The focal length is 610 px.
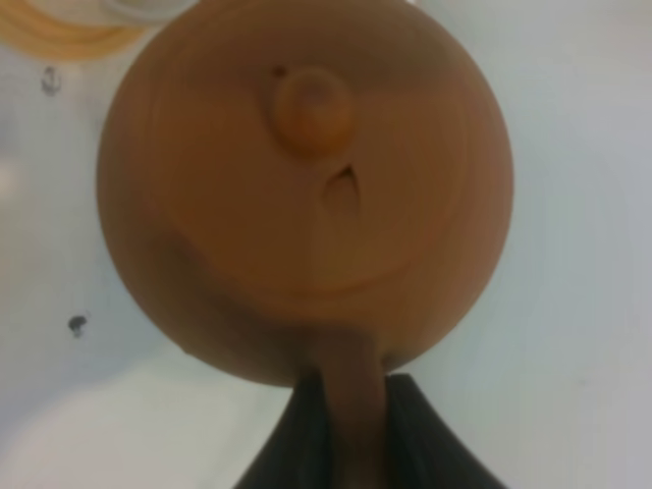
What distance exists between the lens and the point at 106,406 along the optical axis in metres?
0.232

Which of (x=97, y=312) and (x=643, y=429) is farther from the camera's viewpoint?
(x=643, y=429)

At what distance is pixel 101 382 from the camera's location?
0.228 metres

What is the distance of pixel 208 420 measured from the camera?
0.932ft

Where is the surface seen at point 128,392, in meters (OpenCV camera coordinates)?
(-0.075, 0.056, 0.240)

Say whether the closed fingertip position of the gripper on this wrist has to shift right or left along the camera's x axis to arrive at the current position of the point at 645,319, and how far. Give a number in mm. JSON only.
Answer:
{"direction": "right", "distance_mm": 162}

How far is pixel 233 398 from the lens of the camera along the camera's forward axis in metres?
0.297

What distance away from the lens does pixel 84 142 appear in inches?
8.01

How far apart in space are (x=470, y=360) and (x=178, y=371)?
0.539 feet

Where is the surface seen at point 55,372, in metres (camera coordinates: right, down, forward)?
(-0.091, 0.042, 0.210)

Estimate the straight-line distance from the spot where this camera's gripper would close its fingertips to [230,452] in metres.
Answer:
0.203

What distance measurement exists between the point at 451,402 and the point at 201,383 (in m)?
0.156

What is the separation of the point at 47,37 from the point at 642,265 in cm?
28.1

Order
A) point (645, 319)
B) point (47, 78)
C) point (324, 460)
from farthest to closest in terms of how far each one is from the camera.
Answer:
point (645, 319) → point (47, 78) → point (324, 460)

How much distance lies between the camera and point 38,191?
0.634 feet

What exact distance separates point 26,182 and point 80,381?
7.4 cm

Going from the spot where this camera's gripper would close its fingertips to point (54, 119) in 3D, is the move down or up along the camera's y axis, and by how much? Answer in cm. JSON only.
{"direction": "up", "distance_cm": 7.1}

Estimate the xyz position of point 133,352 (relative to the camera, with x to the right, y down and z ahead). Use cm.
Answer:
(-7.3, 4.0, 23.9)

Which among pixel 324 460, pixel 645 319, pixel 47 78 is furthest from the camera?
pixel 645 319

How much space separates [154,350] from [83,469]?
0.161 feet

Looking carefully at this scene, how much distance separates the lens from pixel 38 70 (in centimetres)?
18.6

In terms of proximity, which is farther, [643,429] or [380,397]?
[643,429]

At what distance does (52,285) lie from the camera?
0.203 m

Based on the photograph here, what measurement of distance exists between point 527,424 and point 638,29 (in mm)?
215

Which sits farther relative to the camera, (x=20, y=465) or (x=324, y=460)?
(x=20, y=465)

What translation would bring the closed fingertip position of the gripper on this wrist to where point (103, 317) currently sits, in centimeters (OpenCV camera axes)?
(-8.4, -0.6, 10.3)

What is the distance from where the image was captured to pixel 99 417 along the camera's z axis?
230 mm
